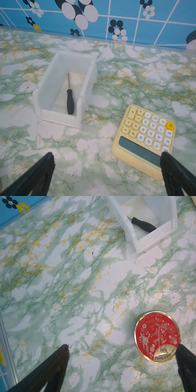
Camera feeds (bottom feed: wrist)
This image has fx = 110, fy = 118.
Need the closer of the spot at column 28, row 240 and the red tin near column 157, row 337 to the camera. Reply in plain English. Comparing how far the spot at column 28, row 240 and the red tin near column 157, row 337 are from the camera, the nearer is the red tin near column 157, row 337.
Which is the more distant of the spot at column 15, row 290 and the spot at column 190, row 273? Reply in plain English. Comparing the spot at column 15, row 290 with the spot at column 190, row 273, the object at greater depth is the spot at column 15, row 290.
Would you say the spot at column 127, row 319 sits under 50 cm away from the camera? Yes.
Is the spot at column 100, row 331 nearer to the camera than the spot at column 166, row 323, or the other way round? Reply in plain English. For the spot at column 166, row 323 versus the spot at column 100, row 331, closer to the camera is the spot at column 166, row 323.
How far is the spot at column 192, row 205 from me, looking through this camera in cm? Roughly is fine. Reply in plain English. The distance between the lens and the spot at column 192, row 205 is 25 cm.
